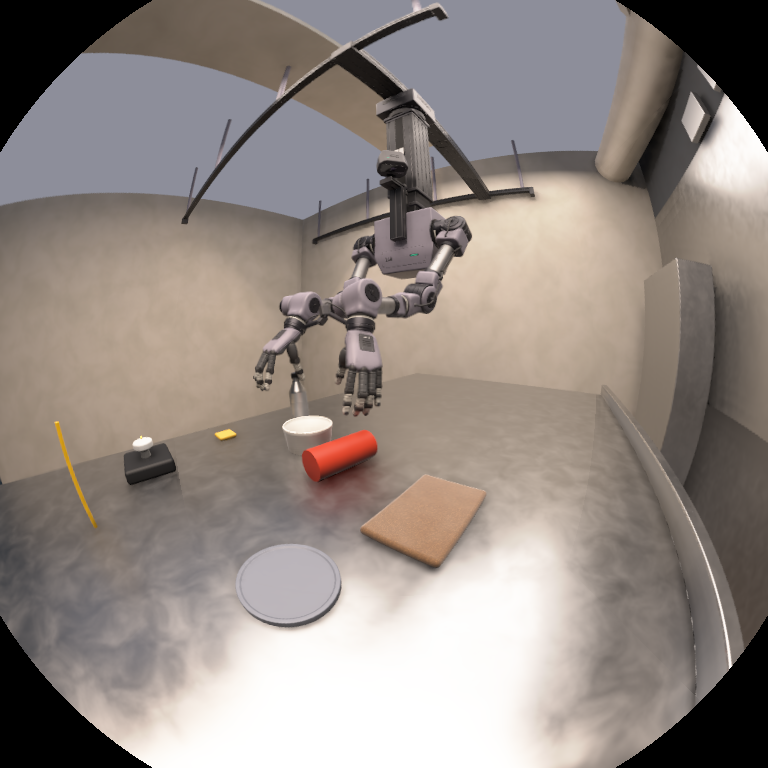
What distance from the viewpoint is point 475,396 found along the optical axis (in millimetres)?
1053

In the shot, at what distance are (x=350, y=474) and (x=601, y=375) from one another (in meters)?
2.191

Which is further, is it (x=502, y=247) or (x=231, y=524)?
(x=502, y=247)

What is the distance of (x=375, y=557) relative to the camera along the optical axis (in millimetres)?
280

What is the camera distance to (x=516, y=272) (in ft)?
6.482

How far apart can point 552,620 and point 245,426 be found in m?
0.810

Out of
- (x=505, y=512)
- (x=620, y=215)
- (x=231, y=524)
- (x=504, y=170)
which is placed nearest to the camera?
(x=231, y=524)

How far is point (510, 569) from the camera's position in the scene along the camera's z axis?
0.239m

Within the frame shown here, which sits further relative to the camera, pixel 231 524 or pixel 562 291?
pixel 562 291

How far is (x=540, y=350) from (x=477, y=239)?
1136 mm

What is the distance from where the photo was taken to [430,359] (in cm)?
262.9

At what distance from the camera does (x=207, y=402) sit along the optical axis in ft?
8.987

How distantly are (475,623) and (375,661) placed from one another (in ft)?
0.331

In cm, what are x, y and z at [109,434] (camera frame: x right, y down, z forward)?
(-286.9, 52.8, 174.1)

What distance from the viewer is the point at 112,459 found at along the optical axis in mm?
411

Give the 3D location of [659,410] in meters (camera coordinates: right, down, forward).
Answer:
(1.501, 0.144, 0.918)

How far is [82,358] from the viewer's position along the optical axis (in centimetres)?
144.7

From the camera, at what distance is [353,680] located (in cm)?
12.3

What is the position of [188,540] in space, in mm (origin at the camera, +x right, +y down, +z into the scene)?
(-270, 216, 260)

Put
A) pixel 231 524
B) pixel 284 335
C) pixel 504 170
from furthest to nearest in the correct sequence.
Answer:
pixel 504 170, pixel 284 335, pixel 231 524

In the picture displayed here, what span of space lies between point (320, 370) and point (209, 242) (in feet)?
7.432

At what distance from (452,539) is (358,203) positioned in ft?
11.498

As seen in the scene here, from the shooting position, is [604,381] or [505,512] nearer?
[505,512]
